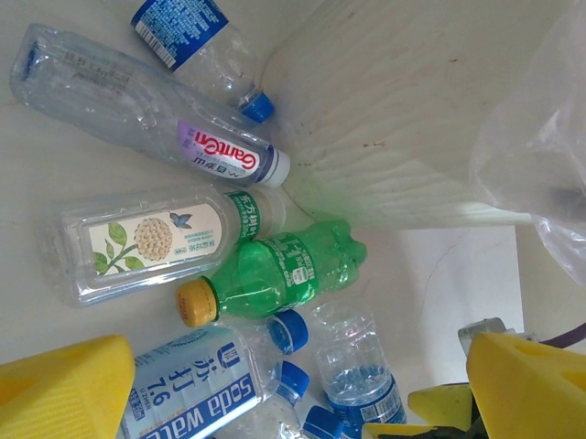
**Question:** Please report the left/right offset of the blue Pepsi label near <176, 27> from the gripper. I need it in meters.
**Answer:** Left by 0.081 m.

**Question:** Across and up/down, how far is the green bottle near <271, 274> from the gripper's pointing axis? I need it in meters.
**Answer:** Left by 0.018 m, down by 0.071 m.

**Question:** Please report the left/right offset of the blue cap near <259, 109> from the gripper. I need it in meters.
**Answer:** Left by 0.031 m.

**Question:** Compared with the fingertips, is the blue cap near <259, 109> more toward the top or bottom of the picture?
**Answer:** Top.

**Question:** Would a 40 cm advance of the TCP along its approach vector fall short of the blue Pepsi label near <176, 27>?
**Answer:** No.

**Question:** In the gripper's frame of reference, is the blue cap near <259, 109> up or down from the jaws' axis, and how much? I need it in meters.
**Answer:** Up by 0.026 m.

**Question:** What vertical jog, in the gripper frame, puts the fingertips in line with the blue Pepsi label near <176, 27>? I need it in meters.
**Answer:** Up by 0.084 m.

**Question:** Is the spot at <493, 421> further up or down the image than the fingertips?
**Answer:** Down.

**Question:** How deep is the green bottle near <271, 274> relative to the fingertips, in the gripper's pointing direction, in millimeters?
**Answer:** 140 mm.

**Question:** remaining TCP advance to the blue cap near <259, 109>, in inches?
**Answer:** 9.0 in.

